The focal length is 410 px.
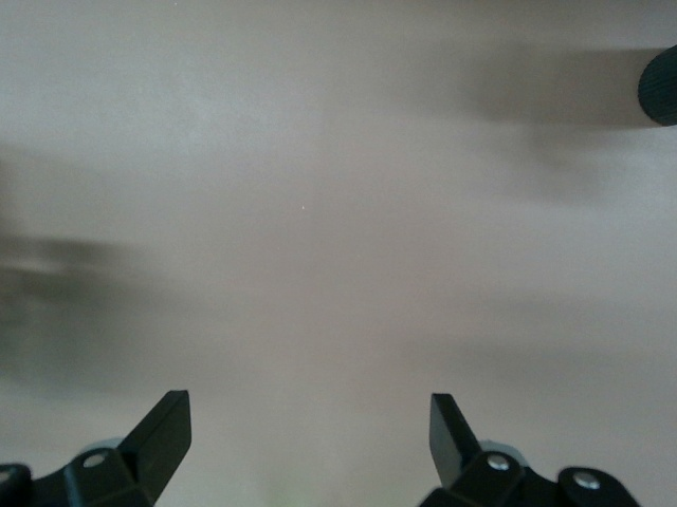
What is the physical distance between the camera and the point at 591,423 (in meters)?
0.600

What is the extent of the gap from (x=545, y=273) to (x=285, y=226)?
37.0cm

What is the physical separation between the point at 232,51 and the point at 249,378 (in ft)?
1.546

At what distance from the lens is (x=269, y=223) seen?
583 millimetres

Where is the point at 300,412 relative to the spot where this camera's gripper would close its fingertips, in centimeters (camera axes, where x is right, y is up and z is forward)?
(-5.1, -18.4, 46.8)

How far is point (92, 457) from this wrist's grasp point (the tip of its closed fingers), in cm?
7.8

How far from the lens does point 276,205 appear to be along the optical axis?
577 millimetres

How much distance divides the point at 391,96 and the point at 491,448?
532 mm

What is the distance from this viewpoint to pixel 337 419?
629 millimetres

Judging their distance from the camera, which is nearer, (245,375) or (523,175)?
(523,175)

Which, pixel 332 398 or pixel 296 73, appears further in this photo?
pixel 332 398

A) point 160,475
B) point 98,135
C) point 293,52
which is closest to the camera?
point 160,475

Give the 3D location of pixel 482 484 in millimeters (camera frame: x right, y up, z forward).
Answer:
(34, -55, 97)

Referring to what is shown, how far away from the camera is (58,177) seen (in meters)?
0.593

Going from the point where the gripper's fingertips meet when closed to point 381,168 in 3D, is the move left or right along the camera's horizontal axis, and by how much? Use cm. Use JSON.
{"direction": "right", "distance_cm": 6.5}

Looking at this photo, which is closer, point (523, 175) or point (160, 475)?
point (160, 475)

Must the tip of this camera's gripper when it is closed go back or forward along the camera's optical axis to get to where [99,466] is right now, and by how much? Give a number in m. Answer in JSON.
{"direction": "back", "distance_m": 0.058}

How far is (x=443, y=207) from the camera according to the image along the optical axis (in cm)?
56.1

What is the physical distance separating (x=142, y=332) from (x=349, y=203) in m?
0.375

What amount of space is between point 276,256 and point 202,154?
17.6cm

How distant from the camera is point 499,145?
0.541 metres

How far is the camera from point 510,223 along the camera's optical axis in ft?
1.832

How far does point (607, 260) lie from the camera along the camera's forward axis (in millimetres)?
557

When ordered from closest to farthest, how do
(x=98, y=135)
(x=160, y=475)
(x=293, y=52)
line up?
1. (x=160, y=475)
2. (x=293, y=52)
3. (x=98, y=135)

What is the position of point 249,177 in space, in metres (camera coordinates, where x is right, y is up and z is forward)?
(-0.129, 0.108, 0.573)

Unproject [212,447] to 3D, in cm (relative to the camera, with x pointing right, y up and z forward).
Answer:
(-20.8, -31.0, 65.4)

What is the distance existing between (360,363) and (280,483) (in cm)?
24.7
